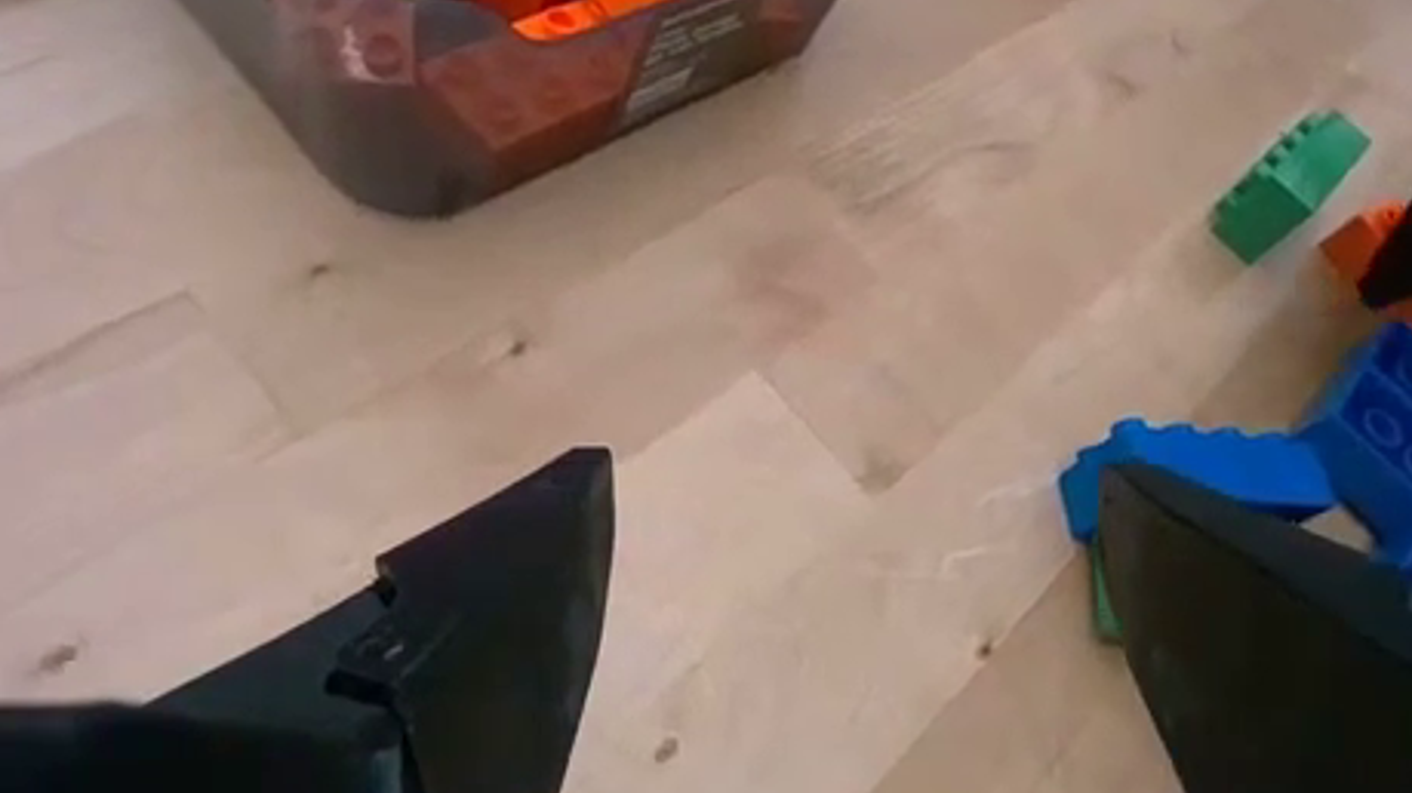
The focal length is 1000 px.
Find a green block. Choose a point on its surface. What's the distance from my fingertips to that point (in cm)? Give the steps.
Where the fingertips would meet: pixel (853, 515), depth ≈ 11.0 cm
Green block: pixel (1312, 158), depth ≈ 35.0 cm
Forward = object depth - fingertip depth = 35.0 - 11.0 = 24.0 cm
Right of the fingertips ≈ 18.4 cm
Down from the fingertips ≈ -8.4 cm
Distance = √(forward² + right² + down²) = √(24.0² + 18.4² + (-8.4)²) = 31.4 cm
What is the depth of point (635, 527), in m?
0.24
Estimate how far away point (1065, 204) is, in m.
0.35
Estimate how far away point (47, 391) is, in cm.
21.4
